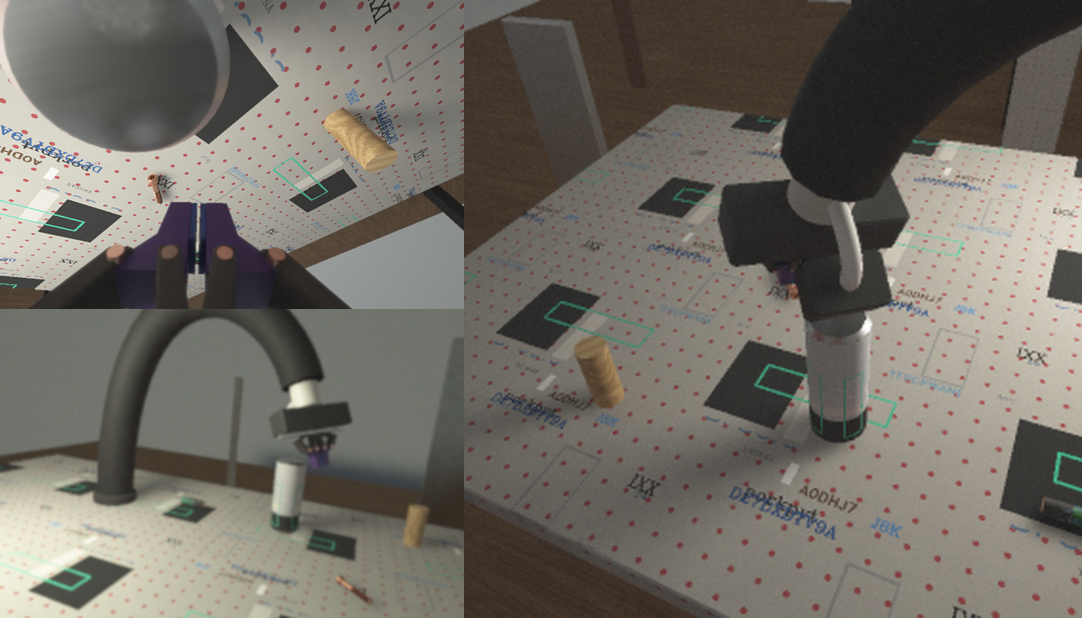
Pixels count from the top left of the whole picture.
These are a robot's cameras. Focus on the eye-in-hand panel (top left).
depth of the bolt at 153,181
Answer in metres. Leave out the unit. 0.258
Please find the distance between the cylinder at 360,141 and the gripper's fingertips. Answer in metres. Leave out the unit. 0.199
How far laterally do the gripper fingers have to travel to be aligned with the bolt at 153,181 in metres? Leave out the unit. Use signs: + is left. 0.060
